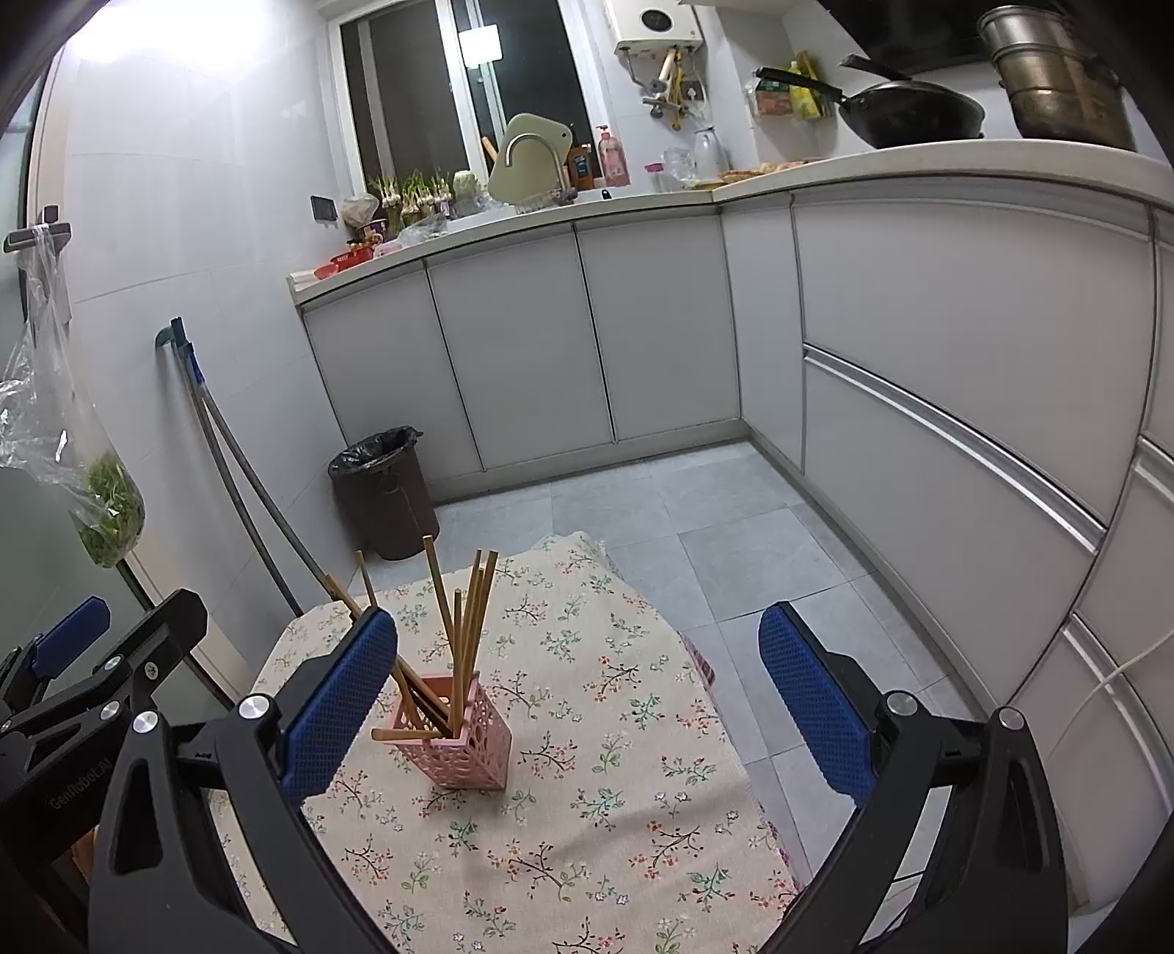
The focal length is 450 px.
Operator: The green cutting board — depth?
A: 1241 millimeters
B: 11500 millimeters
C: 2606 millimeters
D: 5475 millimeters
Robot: A
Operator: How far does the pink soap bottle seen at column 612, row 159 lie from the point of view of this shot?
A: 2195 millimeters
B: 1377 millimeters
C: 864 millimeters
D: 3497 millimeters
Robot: B
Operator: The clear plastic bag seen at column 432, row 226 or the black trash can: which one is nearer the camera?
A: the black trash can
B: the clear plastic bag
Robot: A
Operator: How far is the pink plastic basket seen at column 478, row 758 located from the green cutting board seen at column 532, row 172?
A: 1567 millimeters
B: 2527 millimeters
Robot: A
